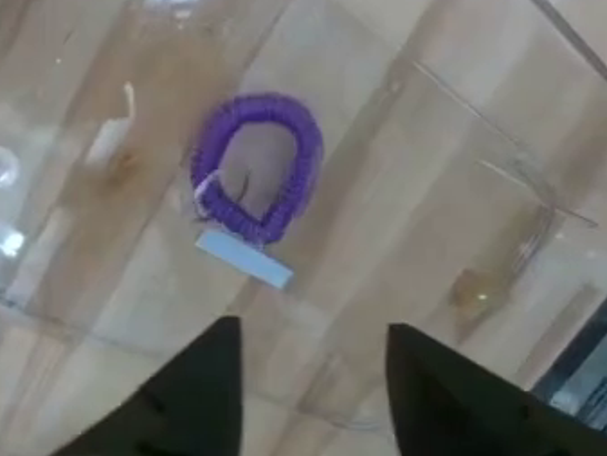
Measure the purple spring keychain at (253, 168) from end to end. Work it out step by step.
True size ≈ 5.1 cm
Edge pixels: (225, 226), (289, 97)
Apparent size = √((289 - 225)² + (226 - 97)²) = 144 px
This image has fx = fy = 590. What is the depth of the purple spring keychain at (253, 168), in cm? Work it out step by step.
Distance from the camera = focal length × true size / apparent size = 590 × 5.1 / 144 = 20.9 cm
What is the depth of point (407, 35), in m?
0.203
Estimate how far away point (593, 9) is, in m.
0.222
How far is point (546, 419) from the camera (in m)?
0.069
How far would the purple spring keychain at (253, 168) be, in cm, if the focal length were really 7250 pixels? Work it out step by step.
Distance from the camera = focal length × true size / apparent size = 7250 × 5.1 / 144 = 256.8 cm
